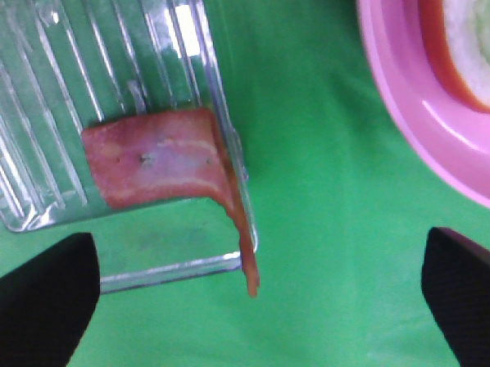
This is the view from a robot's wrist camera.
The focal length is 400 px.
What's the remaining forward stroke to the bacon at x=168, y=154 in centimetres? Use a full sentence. Along the tool axis, the bacon at x=168, y=154 sits beyond the tool tip by 7.0 cm.
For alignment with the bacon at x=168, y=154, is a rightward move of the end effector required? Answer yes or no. No.
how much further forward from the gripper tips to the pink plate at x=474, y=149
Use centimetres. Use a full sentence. To be level with the pink plate at x=474, y=149, the gripper must still advance 6.1 cm.
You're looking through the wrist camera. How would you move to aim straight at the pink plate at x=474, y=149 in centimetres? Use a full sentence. The end effector points straight at the pink plate at x=474, y=149 after shifting 9.2 cm right and 1.2 cm up.
